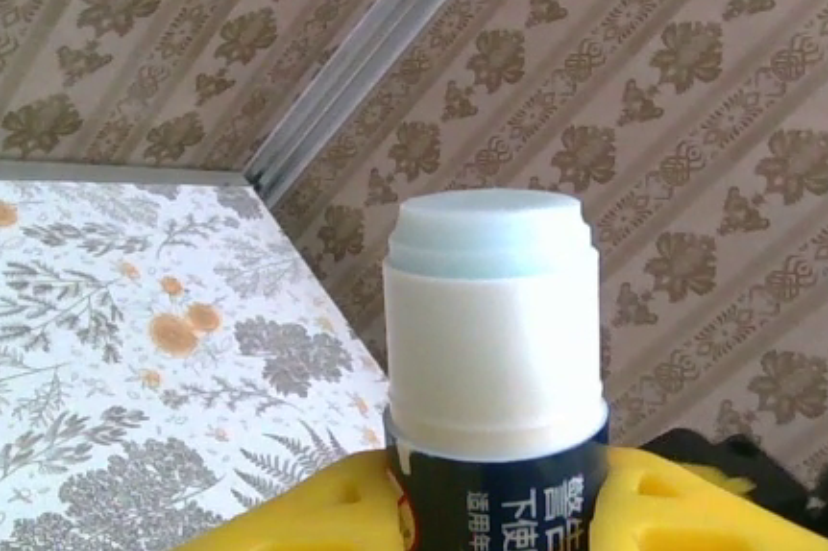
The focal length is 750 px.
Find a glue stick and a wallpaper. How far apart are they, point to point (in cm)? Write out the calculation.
Glue stick: pixel (490, 273), depth ≈ 7.3 cm
Wallpaper: pixel (780, 20), depth ≈ 65.9 cm
Gap across the image ≈ 32.0 cm
Depth gap = 65.9 − 7.3 = 58.6 cm
Total distance = √(gap across the image² + depth gap²) = √(32.0² + 58.6²) = 66.8 cm
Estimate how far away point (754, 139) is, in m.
0.670
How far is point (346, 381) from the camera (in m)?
0.720
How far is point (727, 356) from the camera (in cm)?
68.2
